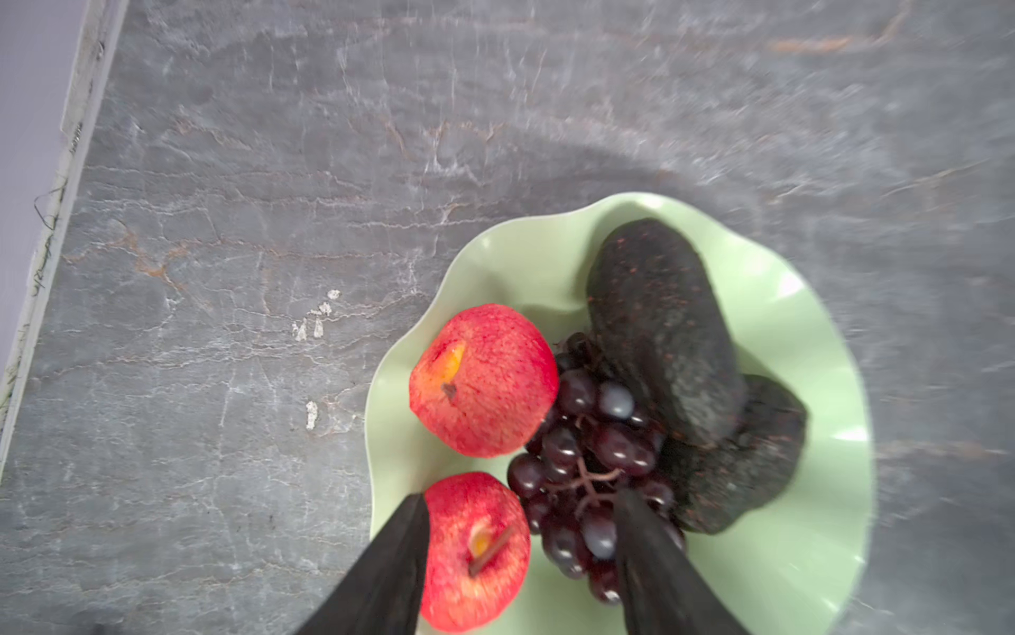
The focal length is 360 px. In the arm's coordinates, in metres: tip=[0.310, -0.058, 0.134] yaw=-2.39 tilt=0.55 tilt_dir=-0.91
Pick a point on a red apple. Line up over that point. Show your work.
Red apple: pixel (484, 380)
Going straight down, the gripper lands at: (497, 419)
Error right in the image ≈ -0.007 m
Error up in the image ≈ 0.032 m
Image right, in the arm's axes = (cos(yaw), sin(yaw)) = (cos(-2.39), sin(-2.39)) = (-0.731, -0.683)
Image up, in the arm's axes = (-sin(yaw), cos(yaw)) = (0.683, -0.731)
Move = error right × image right + error up × image up = -0.007 × (-0.731, -0.683) + 0.032 × (0.683, -0.731) = (0.027, -0.019) m
Target = tip + move = (0.310, -0.058) + (0.027, -0.019) = (0.337, -0.077) m
Length of the move = √(0.027² + (-0.019)²) = 0.033 m
Lined up already (within 0.02 m)? 0.033 ≥ 0.02, so no
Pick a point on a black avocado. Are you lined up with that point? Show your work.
Black avocado: pixel (661, 334)
Going straight down, the gripper lands at: (497, 419)
Error right in the image ≈ 0.062 m
Error up in the image ≈ 0.046 m
Image right, in the arm's axes = (cos(yaw), sin(yaw)) = (cos(-2.39), sin(-2.39)) = (-0.731, -0.683)
Image up, in the arm's axes = (-sin(yaw), cos(yaw)) = (0.683, -0.731)
Move = error right × image right + error up × image up = 0.062 × (-0.731, -0.683) + 0.046 × (0.683, -0.731) = (-0.014, -0.076) m
Target = tip + move = (0.310, -0.058) + (-0.014, -0.076) = (0.296, -0.134) m
Length of the move = √((-0.014)² + (-0.076)²) = 0.077 m
Lined up (within 0.02 m)? 0.077 ≥ 0.02, so no
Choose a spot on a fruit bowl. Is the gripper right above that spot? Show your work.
Fruit bowl: pixel (780, 567)
Going straight down, the gripper lands at: (497, 419)
Error right in the image ≈ 0.136 m
Error up in the image ≈ -0.060 m
Image right, in the arm's axes = (cos(yaw), sin(yaw)) = (cos(-2.39), sin(-2.39)) = (-0.731, -0.683)
Image up, in the arm's axes = (-sin(yaw), cos(yaw)) = (0.683, -0.731)
Move = error right × image right + error up × image up = 0.136 × (-0.731, -0.683) + (-0.060) × (0.683, -0.731) = (-0.140, -0.049) m
Target = tip + move = (0.310, -0.058) + (-0.140, -0.049) = (0.170, -0.107) m
Length of the move = √((-0.140)² + (-0.049)²) = 0.148 m
Lined up (within 0.02 m)? 0.148 ≥ 0.02, so no
